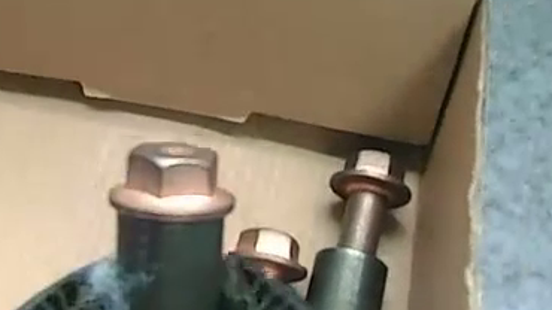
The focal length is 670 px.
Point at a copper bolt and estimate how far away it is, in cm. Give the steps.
Position in the image: (372, 188)
Opposite edges: (340, 235), (391, 157)
Size in pixels = √((391 − 340)² + (235 − 157)²) = 93 px
Physical size ≈ 2.4 cm
Distance = focal length × physical size ÷ size in pixels = 670 × 2.4 ÷ 93 = 17.3 cm
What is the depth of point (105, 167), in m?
0.19
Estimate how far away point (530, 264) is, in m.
0.17
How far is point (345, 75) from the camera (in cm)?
17.4
